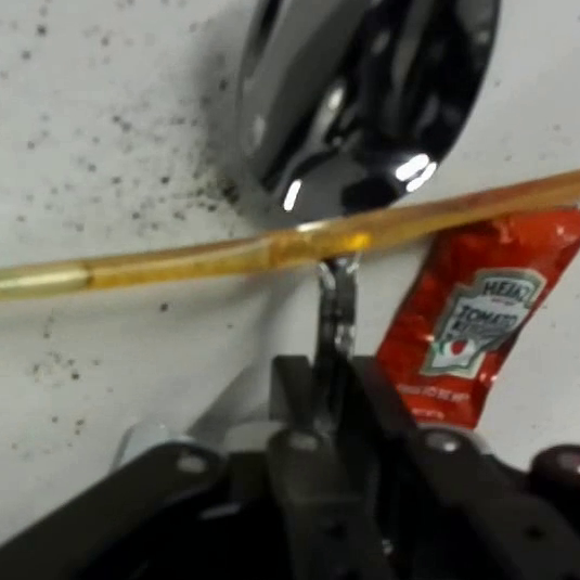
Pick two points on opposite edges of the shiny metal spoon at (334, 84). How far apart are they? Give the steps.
True size ≈ 4.1 cm
Opposite edges: (235, 84), (481, 84)
Size in pixels = 481 - 235 = 246 px
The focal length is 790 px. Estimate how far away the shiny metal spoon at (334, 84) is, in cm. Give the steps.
Depth = focal length · true size / size in pixels = 790 · 4.1 / 246 = 13.2 cm
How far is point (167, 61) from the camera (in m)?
0.132
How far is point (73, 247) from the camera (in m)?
0.144
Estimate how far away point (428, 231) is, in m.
0.168
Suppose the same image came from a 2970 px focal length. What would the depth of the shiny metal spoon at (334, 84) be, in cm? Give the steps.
Depth = focal length · true size / size in pixels = 2970 · 4.1 / 246 = 49.5 cm
